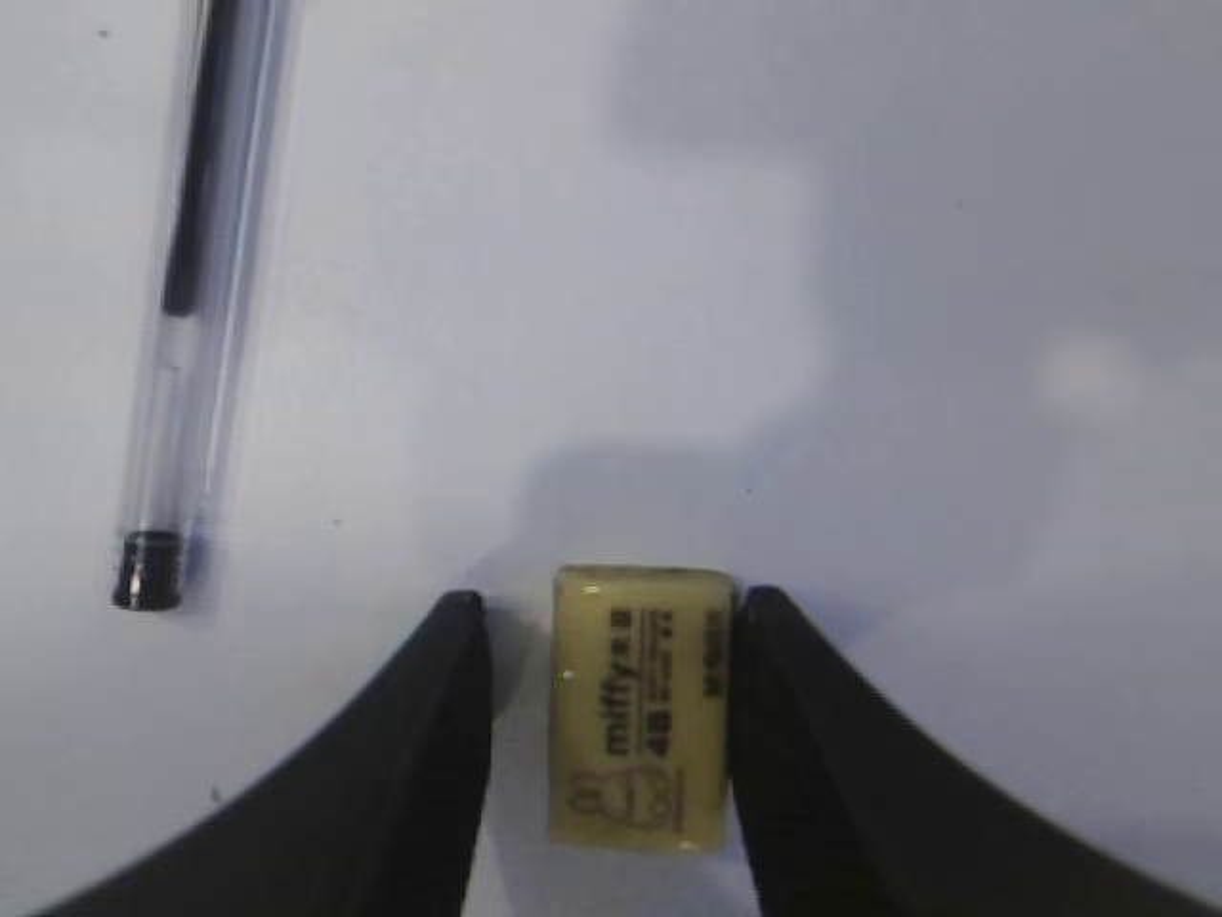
From end to end, how long is the yellowish eraser?
A. 1.1 cm
B. 3.4 cm
C. 1.9 cm
D. 6.0 cm
B
Edge to edge, how wide is the yellowish eraser?
A. 2.1 cm
B. 3.7 cm
A
what's the real distance the yellowish eraser at (640,709) to the pen at (201,308)
A. 3.7 cm
B. 7.7 cm
C. 16.0 cm
B
